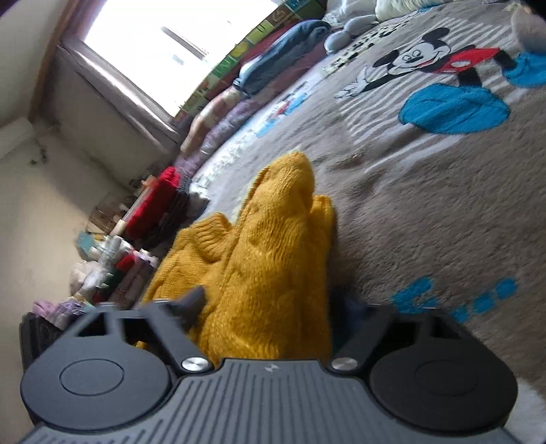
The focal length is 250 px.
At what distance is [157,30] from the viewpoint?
4.349ft

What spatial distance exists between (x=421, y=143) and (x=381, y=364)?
16.9cm

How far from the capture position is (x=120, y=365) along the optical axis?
4.9cm

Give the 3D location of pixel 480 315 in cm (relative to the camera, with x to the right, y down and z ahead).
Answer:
(8.5, 3.4, 7.3)

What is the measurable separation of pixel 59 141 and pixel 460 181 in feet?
9.648

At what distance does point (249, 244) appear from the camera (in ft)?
0.418

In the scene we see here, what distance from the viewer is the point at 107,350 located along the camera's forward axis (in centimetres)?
5.3

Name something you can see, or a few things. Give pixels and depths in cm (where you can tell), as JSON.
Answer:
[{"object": "blanket", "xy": [426, 204], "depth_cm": 12.8}, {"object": "sweater", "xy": [273, 259], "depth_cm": 11.2}, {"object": "bright window", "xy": [177, 44]}, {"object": "red folded garment", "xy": [153, 202], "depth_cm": 58.3}]

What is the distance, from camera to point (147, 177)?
1.963 metres

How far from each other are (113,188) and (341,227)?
252.9cm

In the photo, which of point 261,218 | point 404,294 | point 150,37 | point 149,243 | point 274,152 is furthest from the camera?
point 150,37

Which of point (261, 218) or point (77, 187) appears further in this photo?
point (77, 187)

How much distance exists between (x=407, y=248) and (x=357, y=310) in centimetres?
5.9

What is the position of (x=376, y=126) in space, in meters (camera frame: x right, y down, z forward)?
(0.107, -0.103, 0.224)

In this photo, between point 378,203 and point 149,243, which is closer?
point 378,203

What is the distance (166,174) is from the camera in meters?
0.619

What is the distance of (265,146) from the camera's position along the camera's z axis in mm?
519

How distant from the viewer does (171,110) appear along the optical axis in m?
1.718
